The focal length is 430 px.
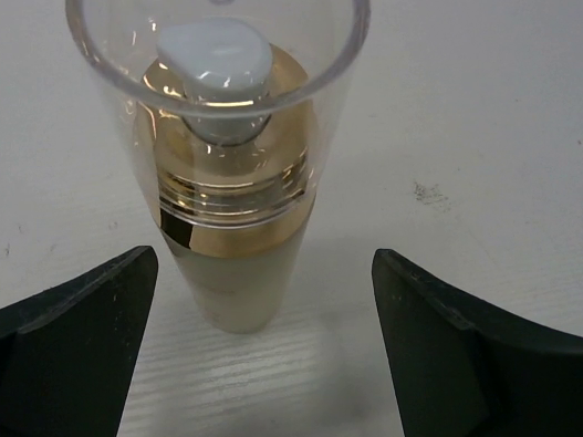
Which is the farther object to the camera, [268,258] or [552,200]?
[552,200]

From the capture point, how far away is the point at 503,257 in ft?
0.742

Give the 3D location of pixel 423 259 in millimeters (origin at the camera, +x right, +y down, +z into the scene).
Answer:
(67, 21, 222)

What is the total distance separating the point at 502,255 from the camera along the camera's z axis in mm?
226

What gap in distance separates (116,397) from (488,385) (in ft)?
0.308

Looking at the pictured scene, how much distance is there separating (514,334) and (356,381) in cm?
13.0

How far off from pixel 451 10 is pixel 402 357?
271 mm

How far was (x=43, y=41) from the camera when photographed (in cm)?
25.9

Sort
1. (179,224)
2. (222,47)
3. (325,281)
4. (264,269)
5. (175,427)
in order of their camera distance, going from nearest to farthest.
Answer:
(222,47)
(179,224)
(264,269)
(175,427)
(325,281)

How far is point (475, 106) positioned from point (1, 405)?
272 millimetres

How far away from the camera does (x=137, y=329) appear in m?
0.132

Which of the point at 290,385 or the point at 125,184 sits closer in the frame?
the point at 290,385

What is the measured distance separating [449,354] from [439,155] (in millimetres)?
183

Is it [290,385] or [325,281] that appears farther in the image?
[325,281]

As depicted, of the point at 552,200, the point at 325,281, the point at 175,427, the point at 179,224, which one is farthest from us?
the point at 552,200

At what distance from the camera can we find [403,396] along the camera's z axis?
11.7 centimetres

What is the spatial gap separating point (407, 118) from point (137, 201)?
16.1 centimetres

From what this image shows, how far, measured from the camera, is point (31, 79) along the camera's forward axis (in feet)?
0.808

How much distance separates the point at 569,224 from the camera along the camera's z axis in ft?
0.778

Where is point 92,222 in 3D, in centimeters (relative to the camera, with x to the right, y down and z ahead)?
(-10.0, 0.2, 21.4)

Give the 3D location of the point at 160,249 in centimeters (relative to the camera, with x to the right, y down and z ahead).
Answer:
(-6.4, 1.5, 21.2)

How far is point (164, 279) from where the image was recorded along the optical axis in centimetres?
20.6

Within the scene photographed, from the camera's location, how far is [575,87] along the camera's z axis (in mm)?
279
